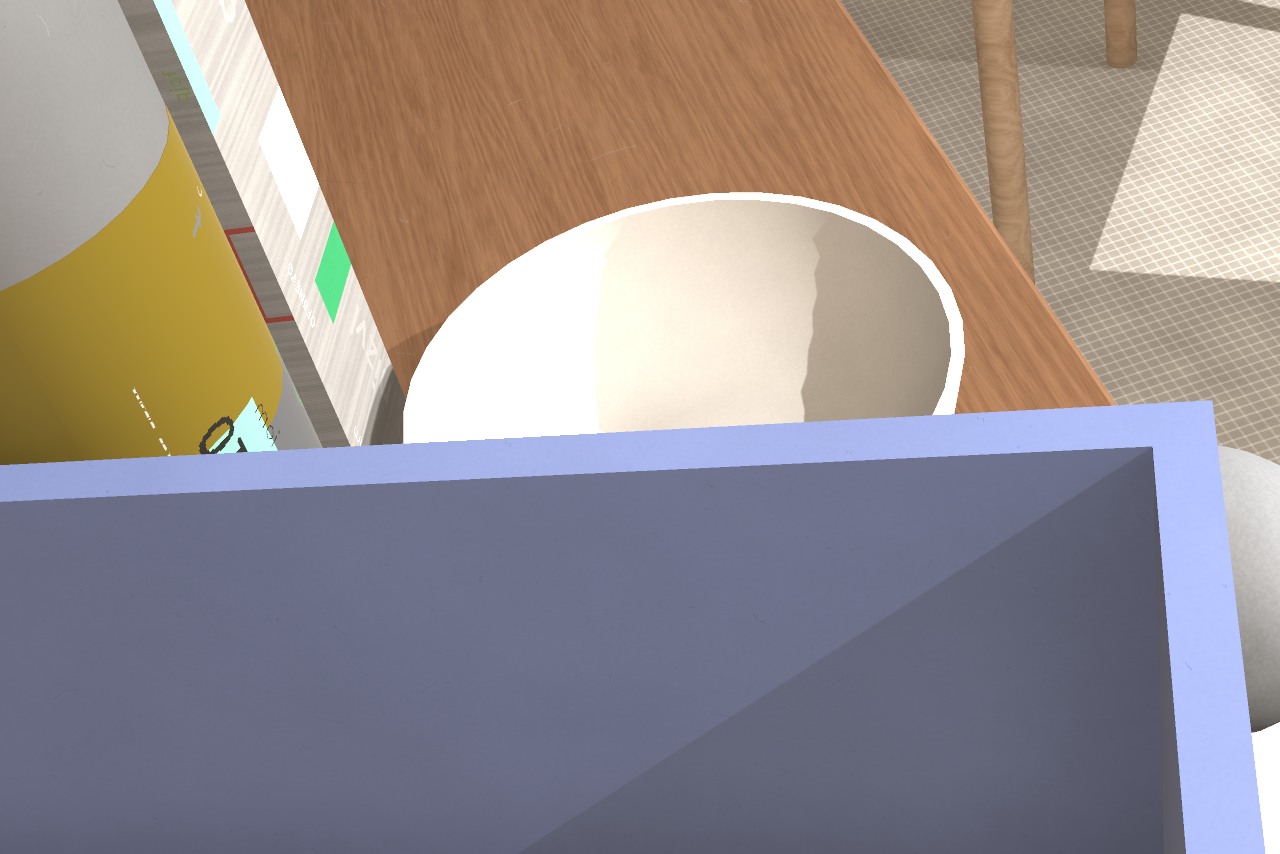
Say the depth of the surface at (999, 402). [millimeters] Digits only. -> 451
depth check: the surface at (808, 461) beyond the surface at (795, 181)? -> no
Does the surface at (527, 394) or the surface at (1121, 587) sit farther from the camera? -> surface at (527, 394)
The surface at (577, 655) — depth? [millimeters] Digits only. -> 316
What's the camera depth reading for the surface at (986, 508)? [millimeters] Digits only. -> 276
